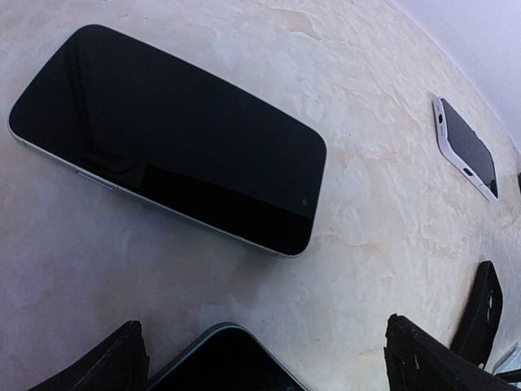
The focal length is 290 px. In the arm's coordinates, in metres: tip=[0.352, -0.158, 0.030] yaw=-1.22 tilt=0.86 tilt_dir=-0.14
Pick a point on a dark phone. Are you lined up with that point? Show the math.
Dark phone: pixel (225, 362)
Where the gripper would land if it went straight down: (240, 328)
Offset right in the picture: about -0.007 m
Offset up in the picture: about -0.014 m
Picture right, in the arm's axes = (cos(yaw), sin(yaw)) = (cos(-1.22), sin(-1.22)) = (0.344, -0.939)
Picture up, in the arm's axes = (-sin(yaw), cos(yaw)) = (0.939, 0.344)
Move = offset right * picture right + offset up * picture up = -0.007 * (0.344, -0.939) + (-0.014) * (0.939, 0.344) = (-0.016, 0.002) m
Target = tip + move = (0.352, -0.158) + (-0.016, 0.002) = (0.336, -0.156) m
Distance to move = sqrt((-0.016)^2 + 0.002^2) = 0.016 m
Lined up (within 0.02 m)? 0.016 < 0.02, so yes
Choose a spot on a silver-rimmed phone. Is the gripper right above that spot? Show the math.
Silver-rimmed phone: pixel (171, 139)
Where the gripper would land if it went straight down: (240, 328)
Offset right in the picture: about -0.034 m
Offset up in the picture: about 0.077 m
Picture right, in the arm's axes = (cos(yaw), sin(yaw)) = (cos(-1.22), sin(-1.22)) = (0.344, -0.939)
Picture up, in the arm's axes = (-sin(yaw), cos(yaw)) = (0.939, 0.344)
Move = offset right * picture right + offset up * picture up = -0.034 * (0.344, -0.939) + 0.077 * (0.939, 0.344) = (0.061, 0.058) m
Target = tip + move = (0.352, -0.158) + (0.061, 0.058) = (0.413, -0.100) m
Distance to move = sqrt(0.061^2 + 0.058^2) = 0.084 m
Lined up (within 0.02 m)? 0.084 >= 0.02, so no
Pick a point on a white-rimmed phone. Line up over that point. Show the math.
White-rimmed phone: pixel (466, 147)
Where the gripper would land if it went straight down: (240, 328)
Offset right in the picture: about 0.251 m
Offset up in the picture: about 0.136 m
Picture right, in the arm's axes = (cos(yaw), sin(yaw)) = (cos(-1.22), sin(-1.22)) = (0.344, -0.939)
Picture up, in the arm's axes = (-sin(yaw), cos(yaw)) = (0.939, 0.344)
Move = offset right * picture right + offset up * picture up = 0.251 * (0.344, -0.939) + 0.136 * (0.939, 0.344) = (0.214, -0.189) m
Target = tip + move = (0.352, -0.158) + (0.214, -0.189) = (0.566, -0.347) m
Distance to move = sqrt(0.214^2 + (-0.189)^2) = 0.286 m
Lined up already (within 0.02 m)? 0.286 >= 0.02, so no
